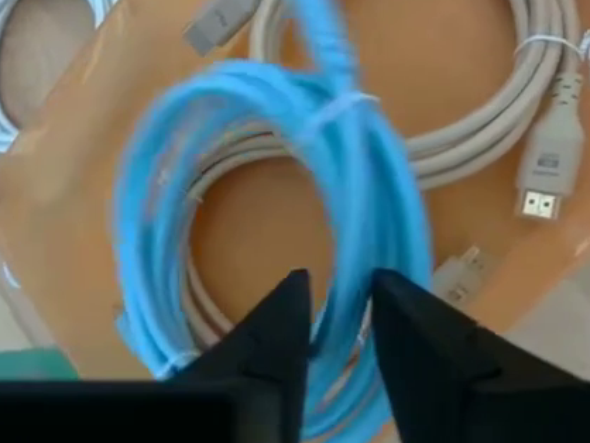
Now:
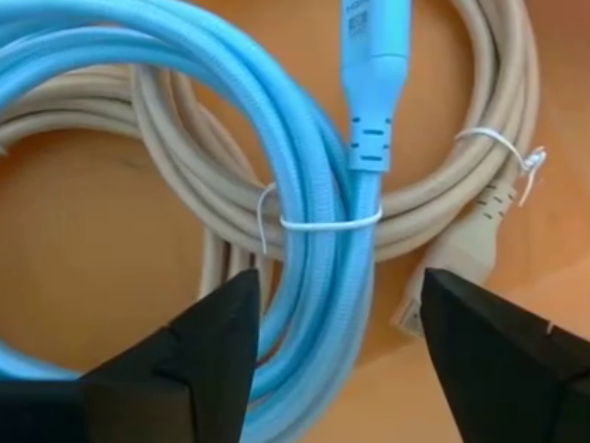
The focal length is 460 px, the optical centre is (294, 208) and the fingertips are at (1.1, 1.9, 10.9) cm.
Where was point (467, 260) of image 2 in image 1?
[560, 142]
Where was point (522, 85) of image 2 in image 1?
out of view
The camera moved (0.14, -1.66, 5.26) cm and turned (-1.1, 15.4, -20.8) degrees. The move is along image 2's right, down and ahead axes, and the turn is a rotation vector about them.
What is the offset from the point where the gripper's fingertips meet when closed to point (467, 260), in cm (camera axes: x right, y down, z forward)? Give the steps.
Same point in image 1: (560, 142)
Lens distortion: small
Without the rotation = (560, 142) rotated by (1.1, -15.4, 20.8) degrees = (423, 208)
Disparity in y = 208 - 260 = -52 px
Pixels from centre = 208 - 208 = 0 px
Depth = (focal length * move down - pixels from centre * move ahead) / disparity = (460 * (-1.66) - 0 * 5.26) / (-52) = (-763.6 - 0) / (-52) = -763.6 / (-52) = 14.7 cm
Right of the camera = (x - centre x) * depth / focal length = (467 - 294) * 14.7 / 460 = 5.5 cm
Down from the camera = (y - centre y) * depth / focal length = (260 - 208) * 14.7 / 460 = 1.7 cm
Offset = (right, down, depth) - fingertips = (5.5, 1.7, 14.7) - (1.1, 1.9, 10.9) = (4.4, -0.2, 3.8) cm
If I closed now, would that point be between the fingertips? no
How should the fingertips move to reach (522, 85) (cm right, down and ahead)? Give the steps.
Same point in image 1: out of view, so can't triangulate
Depth by eye ≈ 14.5 cm
Right of the camera = (x - centre x) * depth / focal length = (522 - 294) * 14.5 / 460 = 7.2 cm
Down from the camera = (y - centre y) * depth / focal length = (85 - 208) * 14.5 / 460 = -3.9 cm
Offset = (right, down, depth) - fingertips = (7.2, -3.9, 14.5) - (1.1, 1.9, 10.9) = (6.1, -5.8, 3.6) cm
If I closed now, would that point be between the fingertips? no
